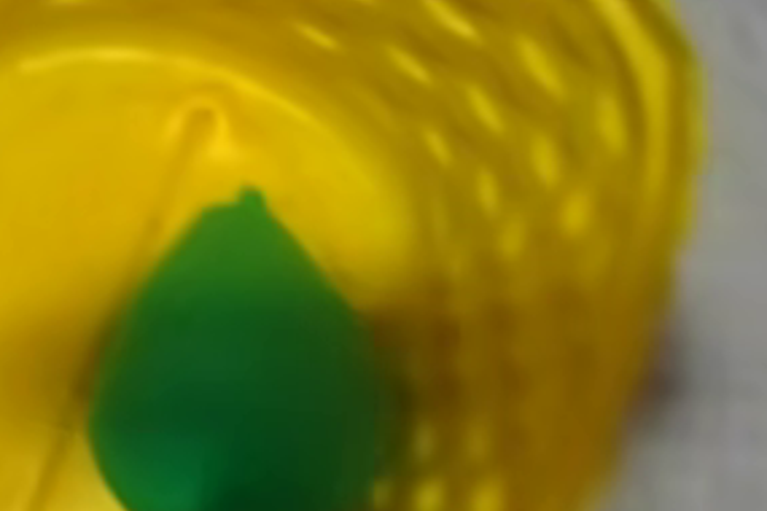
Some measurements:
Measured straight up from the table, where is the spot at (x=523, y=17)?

It's 2.9 inches up.

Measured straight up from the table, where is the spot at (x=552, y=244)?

Its height is 2.3 inches.

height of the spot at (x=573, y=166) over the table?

It's 2.6 inches up.

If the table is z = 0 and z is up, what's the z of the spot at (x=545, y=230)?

Its height is 2.2 inches.

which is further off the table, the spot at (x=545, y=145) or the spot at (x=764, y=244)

It's the spot at (x=545, y=145).

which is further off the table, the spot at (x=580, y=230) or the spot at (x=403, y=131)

The spot at (x=580, y=230) is higher.

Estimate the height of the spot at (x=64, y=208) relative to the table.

It's 0.0 inches up.

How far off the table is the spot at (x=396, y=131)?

Its height is 0.7 inches.

